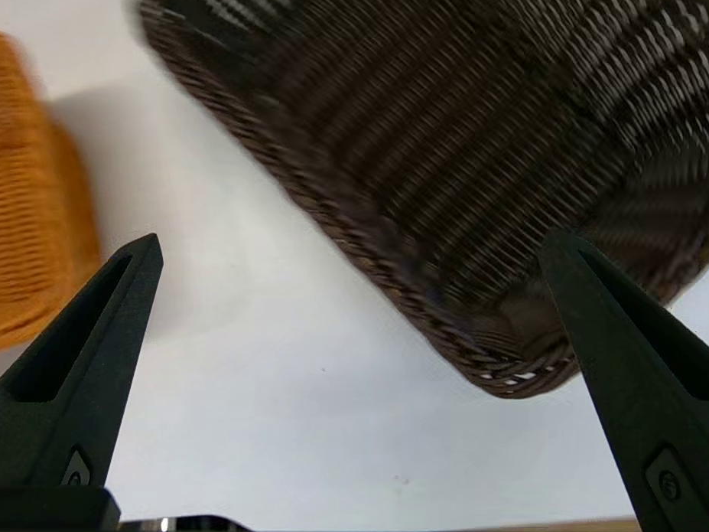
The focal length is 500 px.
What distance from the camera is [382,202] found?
1.083 feet

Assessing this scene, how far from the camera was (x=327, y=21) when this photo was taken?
0.341 meters

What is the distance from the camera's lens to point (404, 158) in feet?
1.088

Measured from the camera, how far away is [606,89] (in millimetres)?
307

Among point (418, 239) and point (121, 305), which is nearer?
point (121, 305)

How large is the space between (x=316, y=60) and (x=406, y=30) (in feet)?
0.208

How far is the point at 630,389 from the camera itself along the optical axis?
0.093 meters

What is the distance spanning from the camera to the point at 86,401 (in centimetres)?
7.8

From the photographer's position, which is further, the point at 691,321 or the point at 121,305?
the point at 691,321

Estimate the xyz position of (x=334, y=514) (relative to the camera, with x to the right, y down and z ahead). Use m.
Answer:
(-0.014, 0.172, 0.339)

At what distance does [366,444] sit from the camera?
0.339 meters

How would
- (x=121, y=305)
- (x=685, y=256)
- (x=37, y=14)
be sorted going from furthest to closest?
1. (x=37, y=14)
2. (x=685, y=256)
3. (x=121, y=305)

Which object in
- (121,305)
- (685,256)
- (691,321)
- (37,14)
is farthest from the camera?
(37,14)

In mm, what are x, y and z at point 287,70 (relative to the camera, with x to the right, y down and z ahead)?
(-47, -136, 340)

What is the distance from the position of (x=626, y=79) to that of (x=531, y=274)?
0.122 m

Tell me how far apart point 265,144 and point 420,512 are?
258 millimetres

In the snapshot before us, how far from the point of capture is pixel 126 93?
36.4 centimetres

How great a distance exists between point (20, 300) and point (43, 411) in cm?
35.9

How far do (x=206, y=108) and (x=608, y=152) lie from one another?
242 mm

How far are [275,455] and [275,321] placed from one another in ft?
0.310

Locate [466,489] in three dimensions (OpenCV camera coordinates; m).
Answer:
(0.073, 0.147, 0.331)

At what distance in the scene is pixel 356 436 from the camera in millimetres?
340
